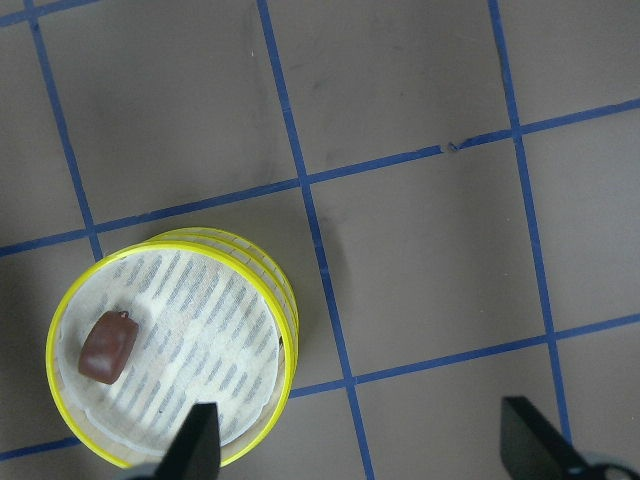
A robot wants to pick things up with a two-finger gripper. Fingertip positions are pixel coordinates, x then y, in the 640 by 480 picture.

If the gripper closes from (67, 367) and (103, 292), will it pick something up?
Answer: No

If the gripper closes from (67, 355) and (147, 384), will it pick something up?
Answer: No

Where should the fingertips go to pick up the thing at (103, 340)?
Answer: [[86, 331], [145, 353]]

